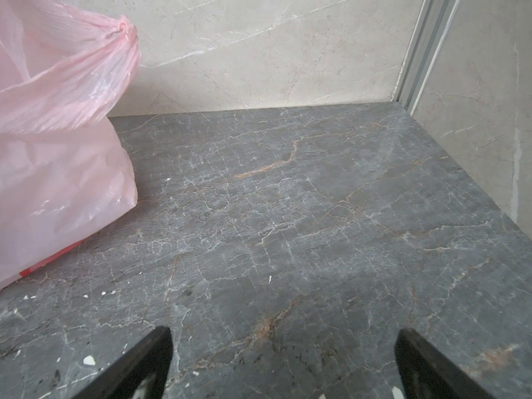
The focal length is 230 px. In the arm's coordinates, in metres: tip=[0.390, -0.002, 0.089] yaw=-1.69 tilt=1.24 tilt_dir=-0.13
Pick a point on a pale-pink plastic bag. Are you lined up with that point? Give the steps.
Pale-pink plastic bag: at (22, 144)
Where the gripper would land, going straight down: (281, 379)
Error right in the image ≈ -0.164 m
Error up in the image ≈ 0.099 m
Image right, in the arm's axes = (cos(yaw), sin(yaw)) = (cos(-1.69), sin(-1.69)) = (-0.119, -0.993)
Image up, in the arm's axes = (-sin(yaw), cos(yaw)) = (0.993, -0.119)
Move = error right · image right + error up · image up = -0.164 · (-0.119, -0.993) + 0.099 · (0.993, -0.119) = (0.118, 0.151) m
Target = tip + move = (0.390, -0.002) + (0.118, 0.151) = (0.508, 0.149) m
Distance to move = √(0.118² + 0.151²) = 0.192 m
Lined up (within 0.02 m)? 0.192 ≥ 0.02, so no
